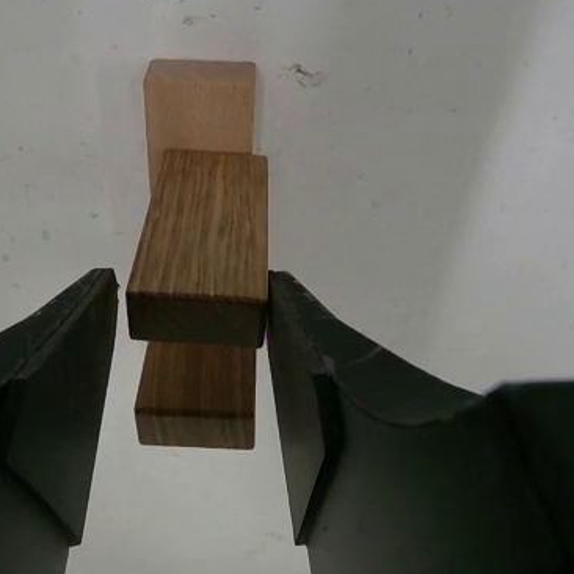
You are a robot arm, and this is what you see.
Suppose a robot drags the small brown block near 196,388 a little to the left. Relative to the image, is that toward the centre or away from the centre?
away from the centre
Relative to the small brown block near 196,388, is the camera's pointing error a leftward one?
no
